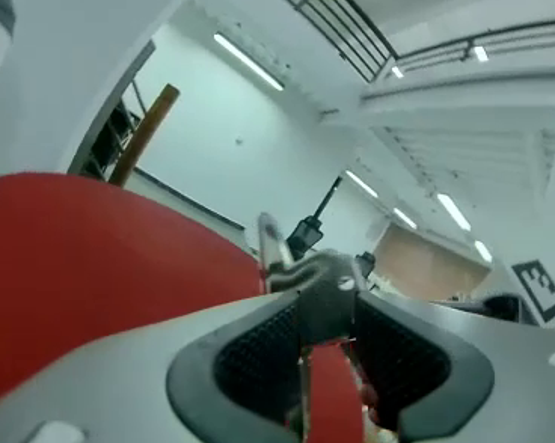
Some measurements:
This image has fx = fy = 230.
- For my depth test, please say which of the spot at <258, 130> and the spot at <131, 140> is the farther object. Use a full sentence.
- Of the spot at <258, 130> and the spot at <131, 140>, the one sitting further away is the spot at <258, 130>.
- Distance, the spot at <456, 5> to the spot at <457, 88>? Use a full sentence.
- The spot at <456, 5> and the spot at <457, 88> are 2.46 m apart.
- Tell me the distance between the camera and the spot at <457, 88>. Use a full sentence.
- The scene depth at the spot at <457, 88> is 1.26 m.
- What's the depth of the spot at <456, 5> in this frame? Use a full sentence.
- The depth of the spot at <456, 5> is 1.78 m.
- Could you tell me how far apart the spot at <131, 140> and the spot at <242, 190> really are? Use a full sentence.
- The distance separating the spot at <131, 140> and the spot at <242, 190> is roughly 1.87 m.
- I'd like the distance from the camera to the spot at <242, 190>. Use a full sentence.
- Measured from the camera, the spot at <242, 190> is 3.61 m away.
